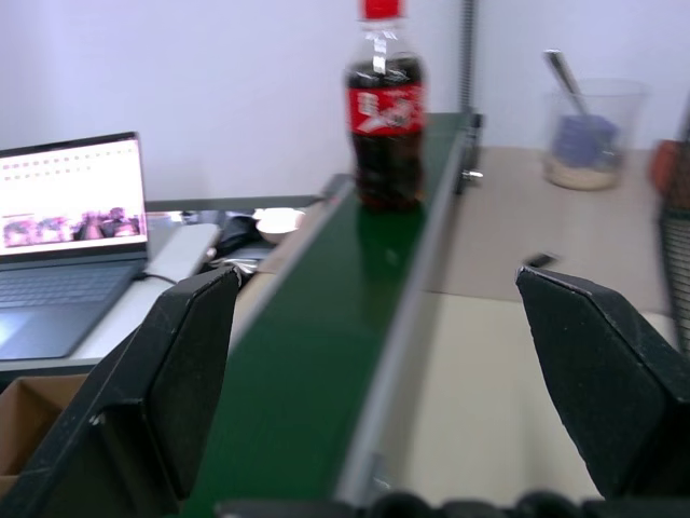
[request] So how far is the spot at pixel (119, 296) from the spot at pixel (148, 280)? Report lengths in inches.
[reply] 2.0
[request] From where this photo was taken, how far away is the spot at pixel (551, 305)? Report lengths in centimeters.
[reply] 8.8
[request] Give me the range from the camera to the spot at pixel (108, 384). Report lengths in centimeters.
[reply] 6.1
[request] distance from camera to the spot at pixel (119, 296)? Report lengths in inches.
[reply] 24.9
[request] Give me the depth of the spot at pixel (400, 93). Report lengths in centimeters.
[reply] 31.0
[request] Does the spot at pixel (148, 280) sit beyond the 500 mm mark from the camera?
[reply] Yes.
